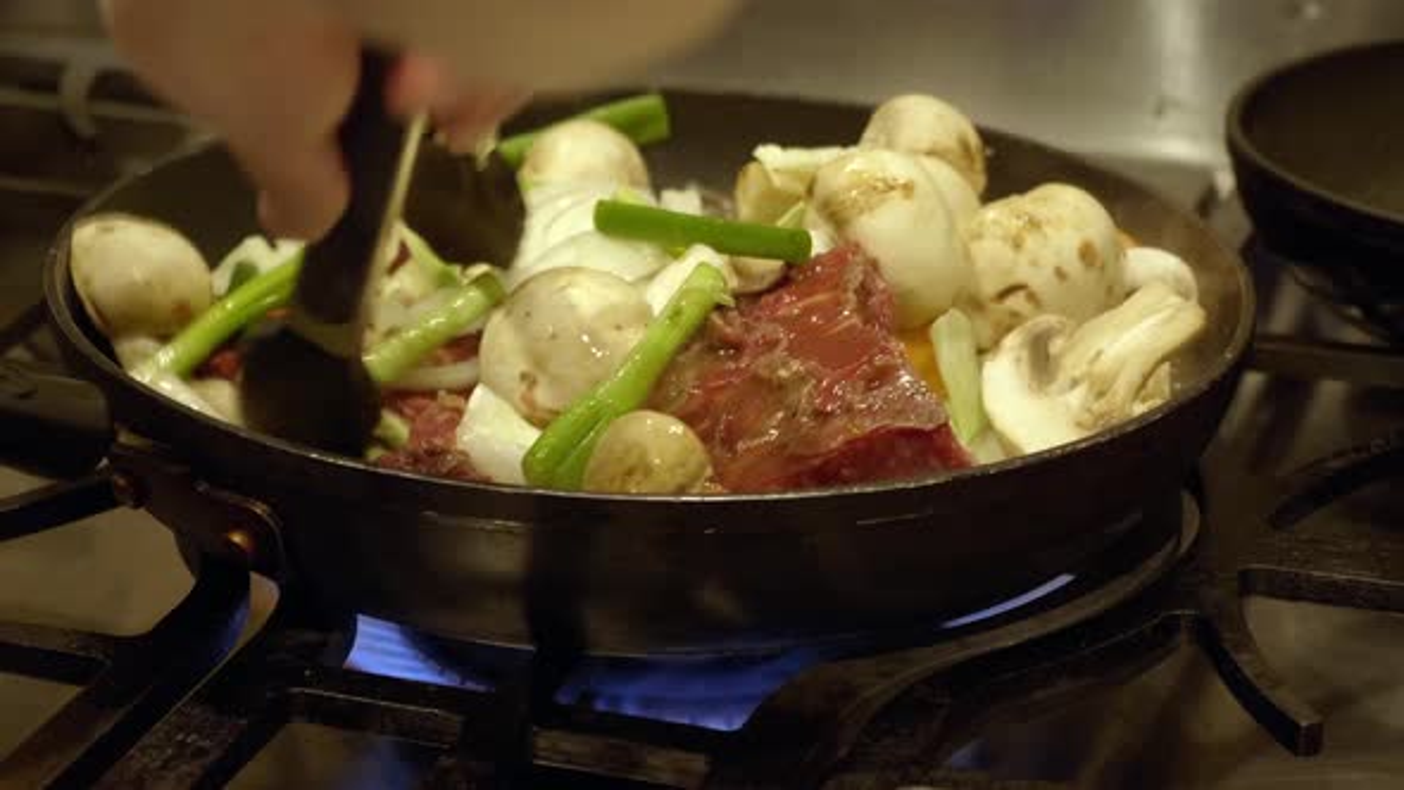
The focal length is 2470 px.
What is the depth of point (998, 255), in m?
0.651
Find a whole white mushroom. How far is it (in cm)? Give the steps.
Location: (560, 339)
Edges: (493, 389), (634, 286)
Size in the image = √((634 − 493)² + (389 − 286)²) = 175 px
Actual size ≈ 4.2 cm
Distance = focal length × actual size / size in the image = 2470 × 4.2 / 175 = 59.3 cm
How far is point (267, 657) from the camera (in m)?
0.573
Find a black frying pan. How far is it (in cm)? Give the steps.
Location: (665, 538)
Edges: (122, 472), (1198, 453)
Size in the image = √((1198 − 122)² + (472 − 453)²) = 1076 px
Actual size ≈ 24.2 cm
Distance = focal length × actual size / size in the image = 2470 × 24.2 / 1076 = 55.6 cm
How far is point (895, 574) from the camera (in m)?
0.553
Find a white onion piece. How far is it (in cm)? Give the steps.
Location: (496, 436)
Edges: (474, 389), (515, 484)
Size in the image = √((515 − 474)² + (484 − 389)²) = 103 px
Actual size ≈ 2.5 cm
Distance = focal length × actual size / size in the image = 2470 × 2.5 / 103 = 60.0 cm
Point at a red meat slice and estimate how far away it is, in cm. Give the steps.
Location: (810, 386)
Edges: (669, 370), (941, 405)
Size in the image = √((941 − 669)² + (405 − 370)²) = 274 px
Actual size ≈ 6.5 cm
Distance = focal length × actual size / size in the image = 2470 × 6.5 / 274 = 58.6 cm
